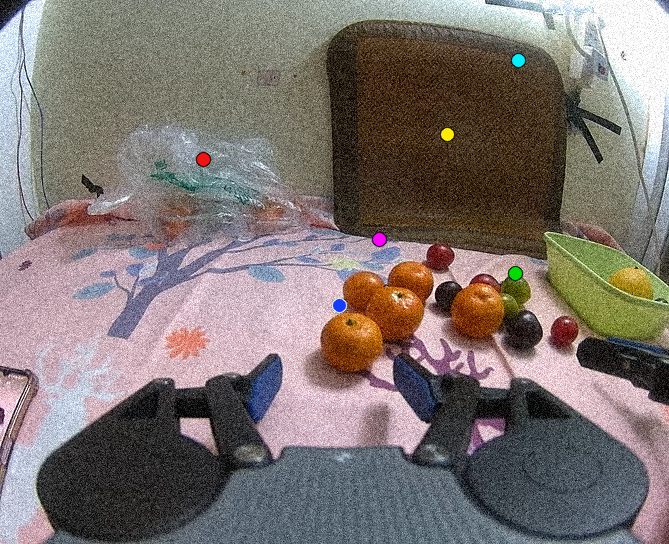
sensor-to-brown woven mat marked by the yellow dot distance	397 mm.
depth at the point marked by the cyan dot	324 mm.
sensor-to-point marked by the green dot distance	333 mm.
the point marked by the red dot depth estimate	328 mm.
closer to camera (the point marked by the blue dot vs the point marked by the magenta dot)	The point marked by the blue dot.
